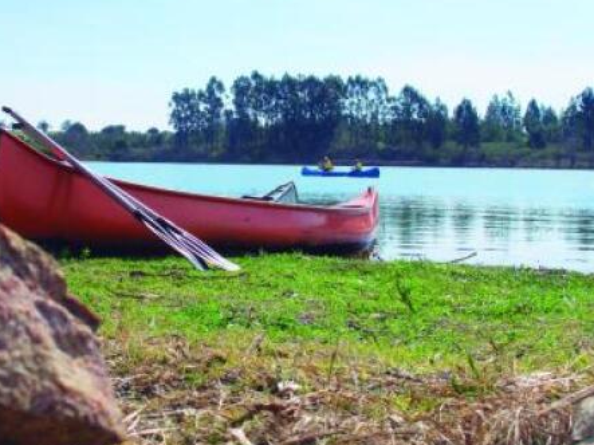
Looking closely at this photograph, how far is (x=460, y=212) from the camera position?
35.4 meters

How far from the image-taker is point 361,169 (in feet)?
195

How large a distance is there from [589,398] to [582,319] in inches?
217

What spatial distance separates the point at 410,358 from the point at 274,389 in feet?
5.91

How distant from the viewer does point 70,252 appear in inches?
564

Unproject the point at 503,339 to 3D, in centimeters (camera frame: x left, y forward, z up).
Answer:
(-141, 739, -80)

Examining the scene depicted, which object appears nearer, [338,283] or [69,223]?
[338,283]

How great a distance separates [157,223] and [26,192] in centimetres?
201

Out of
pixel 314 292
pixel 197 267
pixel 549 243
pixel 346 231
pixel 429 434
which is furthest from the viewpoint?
pixel 549 243

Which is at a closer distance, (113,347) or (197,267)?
(113,347)

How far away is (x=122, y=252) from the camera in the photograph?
14549 mm

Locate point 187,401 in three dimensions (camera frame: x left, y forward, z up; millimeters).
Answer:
(431, 4173, -701)

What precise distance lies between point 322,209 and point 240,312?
8.78 m

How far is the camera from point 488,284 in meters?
12.0

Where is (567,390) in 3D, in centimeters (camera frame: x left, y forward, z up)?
(-100, 401, -62)

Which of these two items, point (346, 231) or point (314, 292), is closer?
point (314, 292)

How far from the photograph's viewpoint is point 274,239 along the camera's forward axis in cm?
1606

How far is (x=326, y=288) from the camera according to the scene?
1070cm

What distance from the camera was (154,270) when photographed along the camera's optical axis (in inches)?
476

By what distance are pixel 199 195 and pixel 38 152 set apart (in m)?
2.39

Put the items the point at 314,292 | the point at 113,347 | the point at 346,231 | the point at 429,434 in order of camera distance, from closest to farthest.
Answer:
the point at 429,434 < the point at 113,347 < the point at 314,292 < the point at 346,231

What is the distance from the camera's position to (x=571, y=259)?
1978 centimetres

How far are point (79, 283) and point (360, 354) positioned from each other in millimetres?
4764
